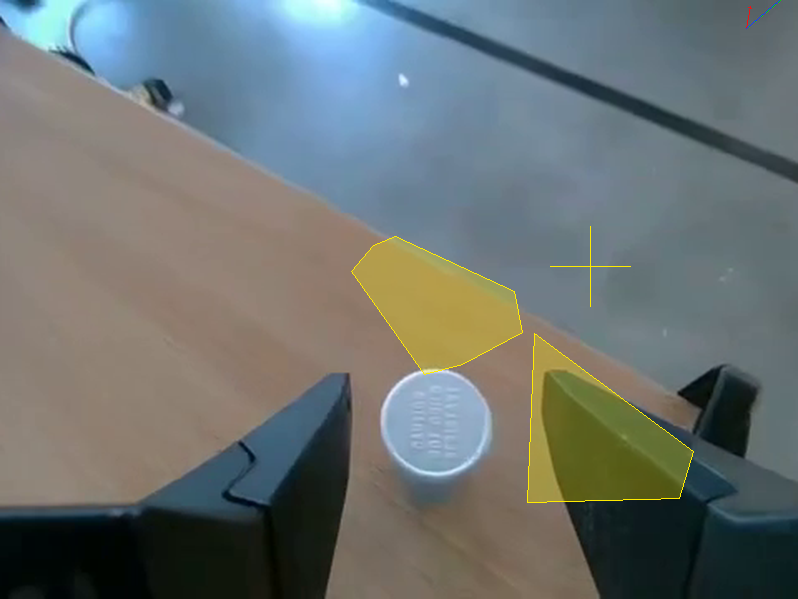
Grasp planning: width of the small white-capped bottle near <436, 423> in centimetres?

2.6

